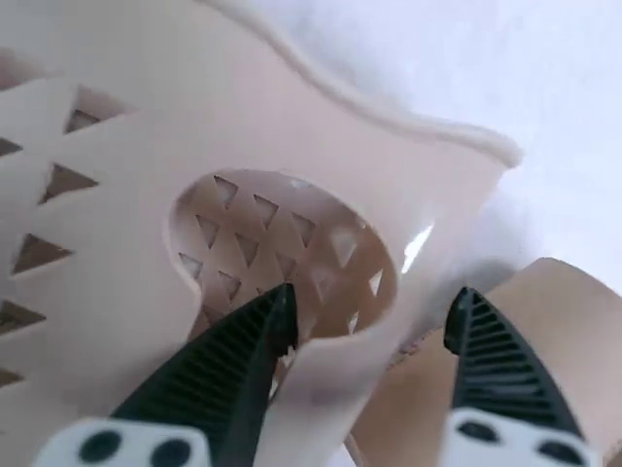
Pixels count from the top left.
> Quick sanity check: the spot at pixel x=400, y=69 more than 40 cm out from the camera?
No
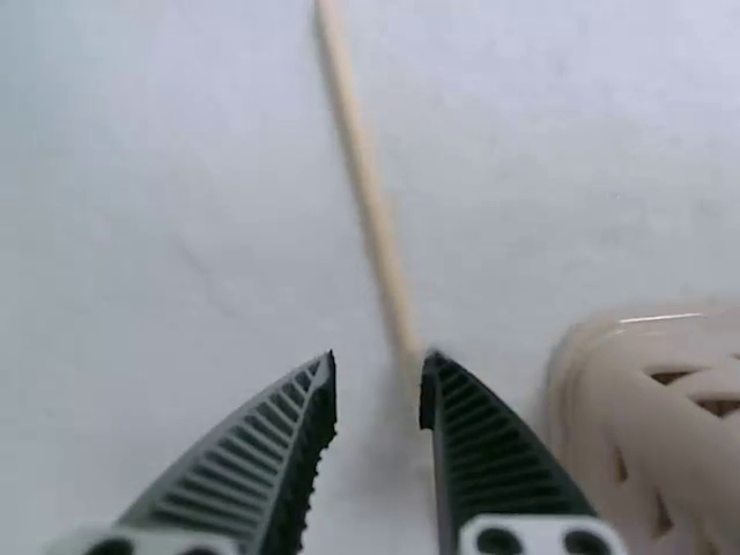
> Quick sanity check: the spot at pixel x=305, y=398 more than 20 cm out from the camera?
No
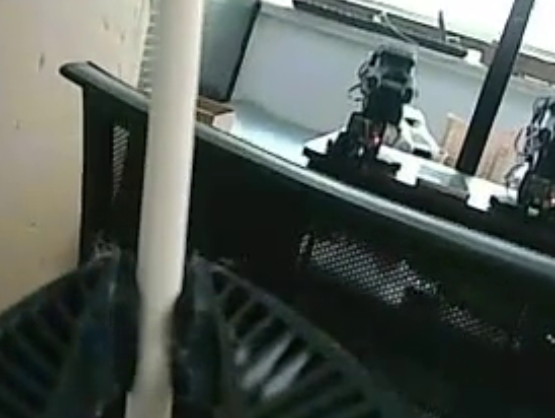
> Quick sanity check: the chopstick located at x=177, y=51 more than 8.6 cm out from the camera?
Yes
